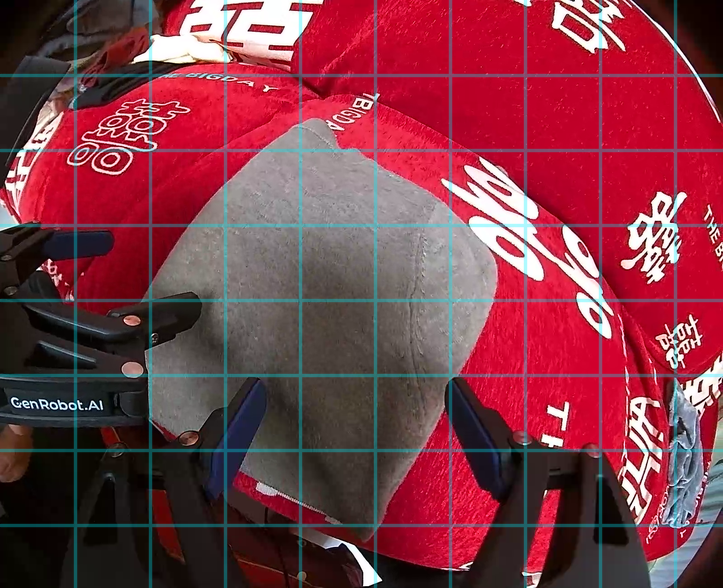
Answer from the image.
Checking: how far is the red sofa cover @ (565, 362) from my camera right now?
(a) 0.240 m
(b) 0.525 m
(a) 0.240 m
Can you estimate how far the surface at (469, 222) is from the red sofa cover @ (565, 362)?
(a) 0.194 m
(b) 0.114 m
(a) 0.194 m
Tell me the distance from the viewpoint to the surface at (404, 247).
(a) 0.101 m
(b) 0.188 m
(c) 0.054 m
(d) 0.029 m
(b) 0.188 m
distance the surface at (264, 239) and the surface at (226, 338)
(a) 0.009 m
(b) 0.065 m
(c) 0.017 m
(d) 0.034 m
(b) 0.065 m
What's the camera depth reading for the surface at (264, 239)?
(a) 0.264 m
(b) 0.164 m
(b) 0.164 m
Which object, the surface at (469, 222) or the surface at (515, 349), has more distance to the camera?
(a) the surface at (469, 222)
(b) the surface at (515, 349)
(a) the surface at (469, 222)
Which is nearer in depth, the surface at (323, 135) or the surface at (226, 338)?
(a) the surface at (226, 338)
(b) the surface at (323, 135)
(a) the surface at (226, 338)
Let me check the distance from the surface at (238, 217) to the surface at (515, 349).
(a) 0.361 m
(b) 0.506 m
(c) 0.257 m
(c) 0.257 m
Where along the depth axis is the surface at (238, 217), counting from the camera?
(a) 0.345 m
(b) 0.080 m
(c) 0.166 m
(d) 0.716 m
(c) 0.166 m
